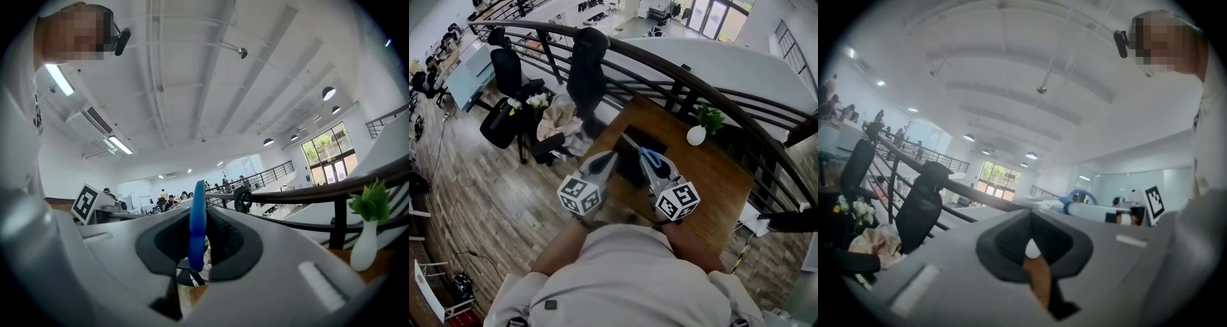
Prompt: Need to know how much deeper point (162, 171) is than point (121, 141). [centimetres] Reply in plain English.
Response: The gap is 202 centimetres.

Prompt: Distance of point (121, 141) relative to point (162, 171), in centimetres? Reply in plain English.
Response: Approximately 233 centimetres.

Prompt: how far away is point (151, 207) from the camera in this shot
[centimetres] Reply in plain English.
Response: It's roughly 592 centimetres from the lens.

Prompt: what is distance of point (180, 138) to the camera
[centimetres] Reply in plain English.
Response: 454 centimetres.

